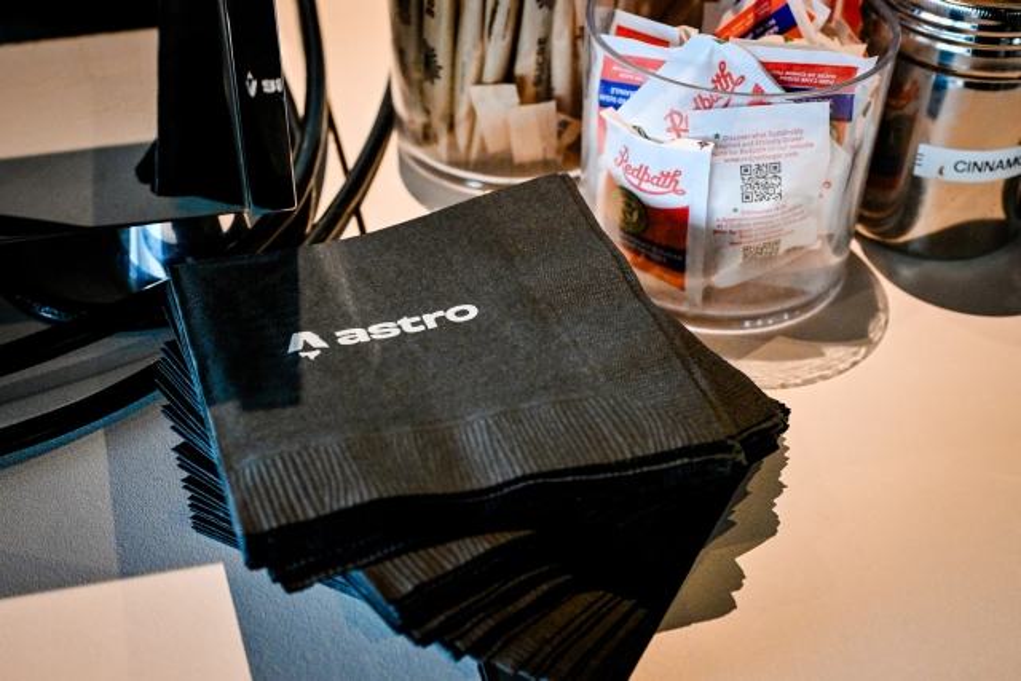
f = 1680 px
[request] From this vantage point, how far off is point (78, 431)?
A. 0.481 m
B. 0.227 m
C. 1.016 m
D. 0.107 m
[reply] A. 0.481 m
[request] From the camera, how far is the sugar packet @ (758, 192)?
A. 0.252 m
B. 0.477 m
[reply] B. 0.477 m
[request] In the actual world, the sugar packet @ (758, 192) is how far from the black napkin @ (439, 391)?
A. 0.118 m
B. 0.063 m
[reply] A. 0.118 m
[request] Please report the distance between the lens and the black napkin @ (439, 391).
A. 0.642 m
B. 0.422 m
[reply] B. 0.422 m
[request] Quick one: depth of point (130, 94)?
A. 0.221 m
B. 0.461 m
C. 0.106 m
[reply] B. 0.461 m
[request] In this picture, how far from the camera is point (442, 311)?
A. 0.290 m
B. 0.447 m
C. 1.066 m
D. 0.690 m
[reply] B. 0.447 m
